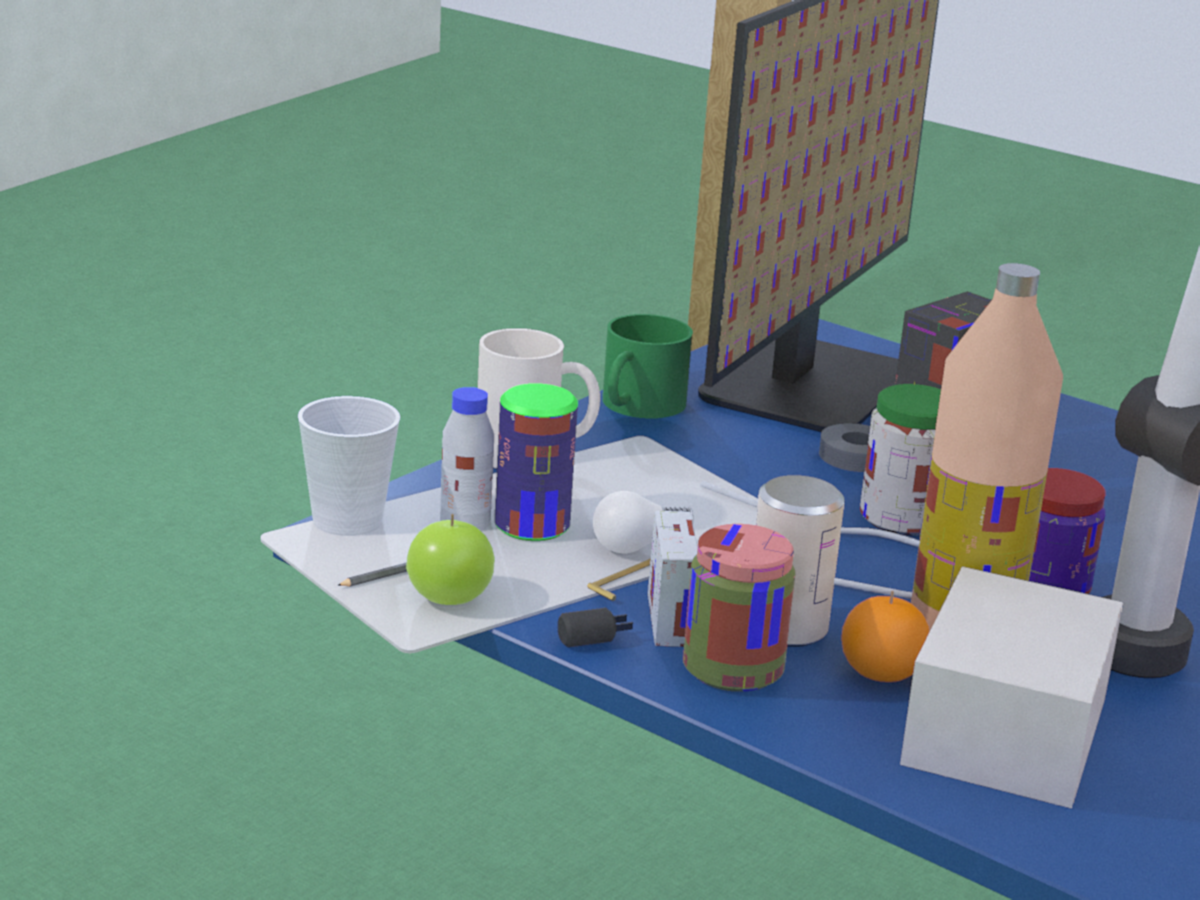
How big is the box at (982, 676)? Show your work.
True size ≈ 13.0 cm
Edge pixels: (916, 660), (1101, 706)
Apparent size = √((1101 − 916)² + (706 − 660)²) = 191 px
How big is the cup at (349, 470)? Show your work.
True size ≈ 12.1 cm
Edge pixels: (349, 397), (349, 535)
Apparent size = 535 − 397 = 138 px
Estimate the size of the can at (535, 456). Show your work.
True size ≈ 13.3 cm
Edge pixels: (532, 540), (539, 384)
Apparent size = √((539 − 532)² + (540 − 384)²) = 156 px
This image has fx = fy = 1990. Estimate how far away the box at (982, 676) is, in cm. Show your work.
Depth = focal length × true size ÷ apparent size = 1990 × 13.0 ÷ 191 = 135.4 cm
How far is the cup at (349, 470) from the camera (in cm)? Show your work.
Depth = focal length × true size ÷ apparent size = 1990 × 12.1 ÷ 138 = 174.5 cm
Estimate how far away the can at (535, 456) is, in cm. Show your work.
Depth = focal length × true size ÷ apparent size = 1990 × 13.3 ÷ 156 = 169.7 cm
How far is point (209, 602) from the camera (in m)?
3.233
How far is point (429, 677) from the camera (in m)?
3.061
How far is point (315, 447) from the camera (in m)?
1.648
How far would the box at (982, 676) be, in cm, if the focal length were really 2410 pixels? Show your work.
Depth = focal length × true size ÷ apparent size = 2410 × 13.0 ÷ 191 = 164.0 cm
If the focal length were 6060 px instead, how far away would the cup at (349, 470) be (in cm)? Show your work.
Depth = focal length × true size ÷ apparent size = 6060 × 12.1 ÷ 138 = 531.3 cm
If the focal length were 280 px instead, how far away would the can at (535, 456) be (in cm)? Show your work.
Depth = focal length × true size ÷ apparent size = 280 × 13.3 ÷ 156 = 23.9 cm
